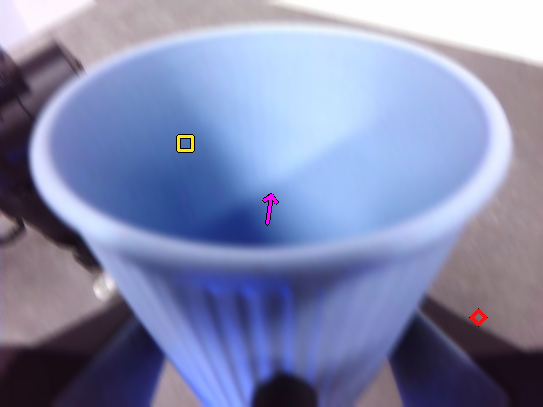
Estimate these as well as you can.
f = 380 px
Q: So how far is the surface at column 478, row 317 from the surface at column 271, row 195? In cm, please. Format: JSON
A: {"value_cm": 34.7}
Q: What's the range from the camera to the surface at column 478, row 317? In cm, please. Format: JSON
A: {"value_cm": 38.4}
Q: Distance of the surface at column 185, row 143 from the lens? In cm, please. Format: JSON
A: {"value_cm": 10.9}
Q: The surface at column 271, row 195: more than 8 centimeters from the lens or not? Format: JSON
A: {"value": true}
